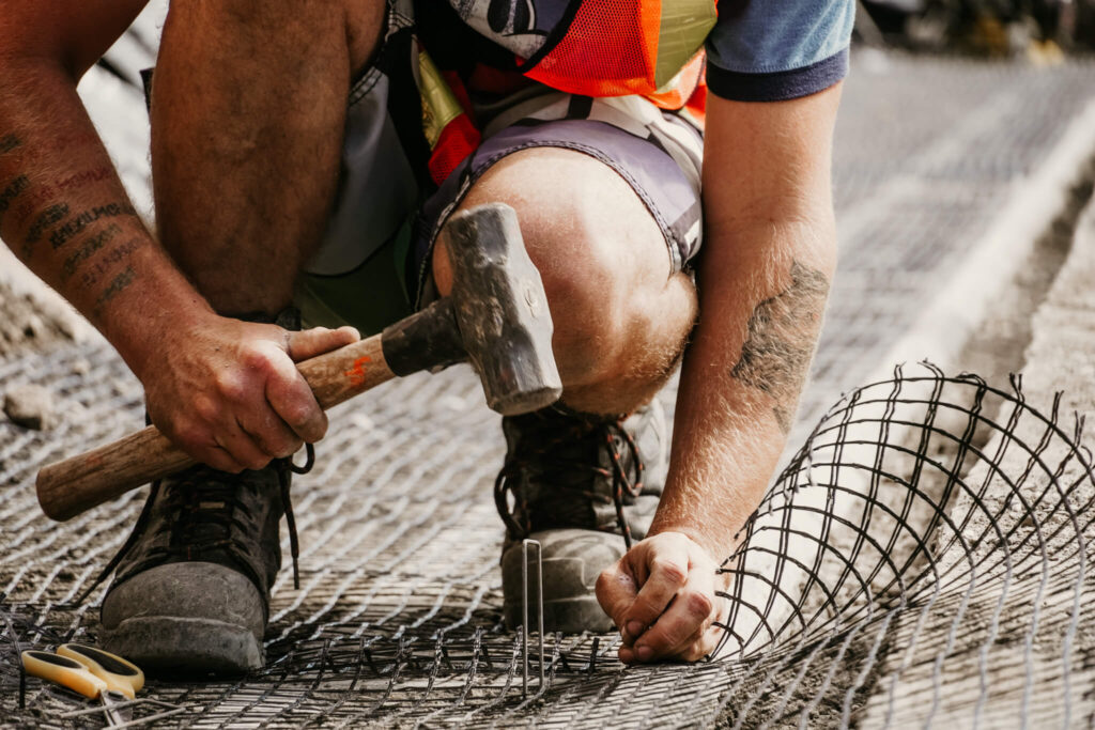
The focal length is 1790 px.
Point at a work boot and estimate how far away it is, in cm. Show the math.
Position in the image: (203, 563)
Edge pixels: (154, 669), (299, 314)
Size in the image = sqrt((299 - 154)**2 + (669 - 314)**2) = 383 px
Real size ~ 27.3 cm
Depth = focal length * real size / size in the image = 1790 * 27.3 / 383 = 127.6 cm
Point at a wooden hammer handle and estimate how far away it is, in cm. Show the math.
Position in the image: (166, 456)
Edge pixels: (41, 502), (382, 355)
Size in the image = sqrt((382 - 41)**2 + (502 - 355)**2) = 371 px
Real size ~ 25.8 cm
Depth = focal length * real size / size in the image = 1790 * 25.8 / 371 = 124.5 cm
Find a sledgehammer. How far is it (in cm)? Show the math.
Position in the image: (405, 348)
Edge pixels: (42, 501), (541, 291)
Size in the image = sqrt((541 - 42)**2 + (501 - 291)**2) = 541 px
Real size ~ 34.4 cm
Depth = focal length * real size / size in the image = 1790 * 34.4 / 541 = 113.8 cm
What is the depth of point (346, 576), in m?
1.526
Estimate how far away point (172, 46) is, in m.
1.281
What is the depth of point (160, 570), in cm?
126.3
